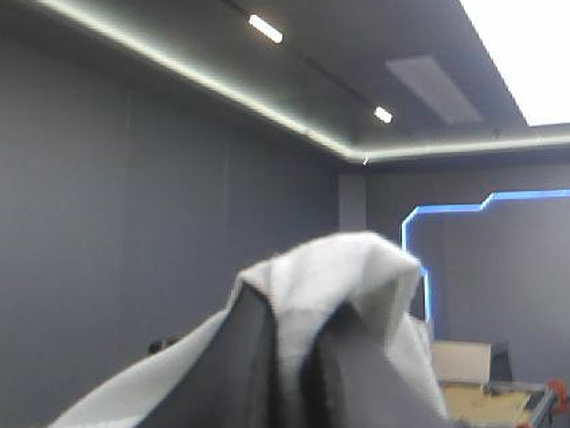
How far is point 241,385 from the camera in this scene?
0.278 ft

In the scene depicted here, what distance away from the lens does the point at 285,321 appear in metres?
0.101

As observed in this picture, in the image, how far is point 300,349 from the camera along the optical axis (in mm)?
98

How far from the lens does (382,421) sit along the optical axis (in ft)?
0.255

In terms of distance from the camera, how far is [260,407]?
0.273 feet

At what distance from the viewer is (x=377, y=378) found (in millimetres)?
87

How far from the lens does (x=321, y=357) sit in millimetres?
93

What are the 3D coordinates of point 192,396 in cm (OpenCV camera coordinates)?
(-1.1, 2.2, 8.2)

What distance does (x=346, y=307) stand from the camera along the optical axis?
0.345 ft

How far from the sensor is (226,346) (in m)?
0.094
